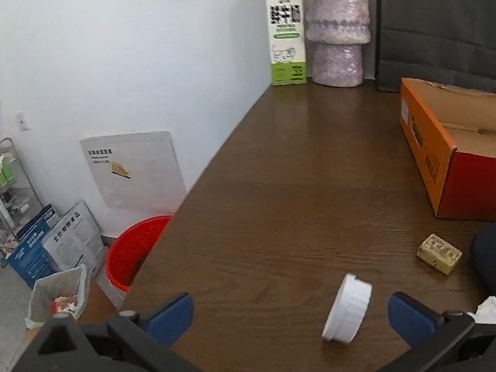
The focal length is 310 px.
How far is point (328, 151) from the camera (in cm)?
36.9
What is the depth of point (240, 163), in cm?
35.8
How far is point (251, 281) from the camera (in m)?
0.225
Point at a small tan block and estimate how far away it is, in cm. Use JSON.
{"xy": [439, 253], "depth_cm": 21.7}
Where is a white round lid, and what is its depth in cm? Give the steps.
Location: (347, 314)
Endpoints: (332, 304), (364, 317)
Apparent span = sqrt((364 - 332)**2 + (317 - 304)**2) = 35 px
Actual span ~ 1.9 cm
Distance = focal length * actual span / apparent span = 310 * 1.9 / 35 = 16.8 cm
